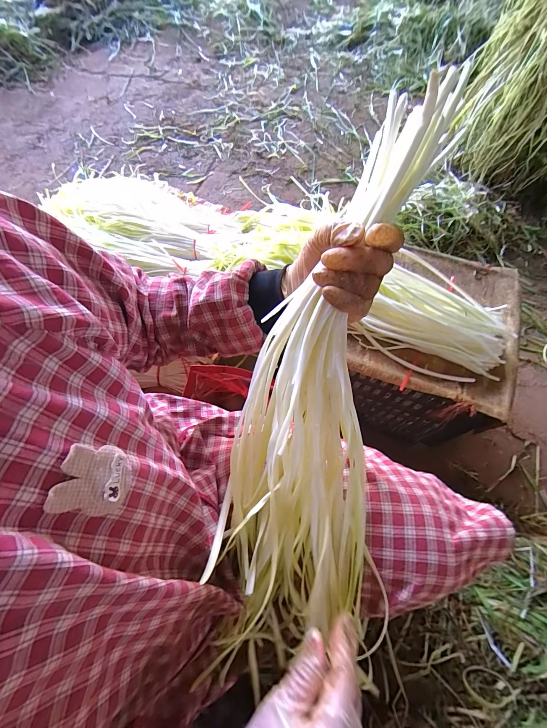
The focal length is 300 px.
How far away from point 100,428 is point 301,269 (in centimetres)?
21.9

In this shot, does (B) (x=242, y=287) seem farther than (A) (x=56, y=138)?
No

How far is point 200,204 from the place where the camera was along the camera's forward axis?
1138 millimetres

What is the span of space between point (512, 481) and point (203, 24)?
256.5 cm

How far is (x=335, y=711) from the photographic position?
0.690 ft

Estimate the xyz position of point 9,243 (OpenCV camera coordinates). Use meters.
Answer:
(-0.159, -0.073, 0.183)

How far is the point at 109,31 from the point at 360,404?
88.45 inches

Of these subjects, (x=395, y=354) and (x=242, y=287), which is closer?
(x=242, y=287)

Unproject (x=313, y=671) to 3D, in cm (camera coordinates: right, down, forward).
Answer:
(3.1, 23.6, 23.2)

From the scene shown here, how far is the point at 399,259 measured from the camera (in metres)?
0.66

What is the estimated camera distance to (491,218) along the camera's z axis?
107.6 cm

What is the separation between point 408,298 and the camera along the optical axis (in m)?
0.54

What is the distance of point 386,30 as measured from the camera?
164.1 cm

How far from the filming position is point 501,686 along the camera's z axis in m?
0.47

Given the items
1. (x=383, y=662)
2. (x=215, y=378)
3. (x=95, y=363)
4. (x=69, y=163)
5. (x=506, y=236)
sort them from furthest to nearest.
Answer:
(x=69, y=163) → (x=506, y=236) → (x=215, y=378) → (x=383, y=662) → (x=95, y=363)

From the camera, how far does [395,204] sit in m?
0.25

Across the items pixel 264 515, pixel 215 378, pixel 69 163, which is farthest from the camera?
pixel 69 163

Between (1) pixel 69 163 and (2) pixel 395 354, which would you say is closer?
(2) pixel 395 354

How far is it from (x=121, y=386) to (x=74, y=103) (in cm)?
176.8

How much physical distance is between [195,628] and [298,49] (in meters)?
2.45

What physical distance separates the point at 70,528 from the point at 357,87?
2.15 metres

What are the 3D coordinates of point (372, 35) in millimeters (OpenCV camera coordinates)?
(544, -1809, 1666)

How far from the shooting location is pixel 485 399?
0.53 m
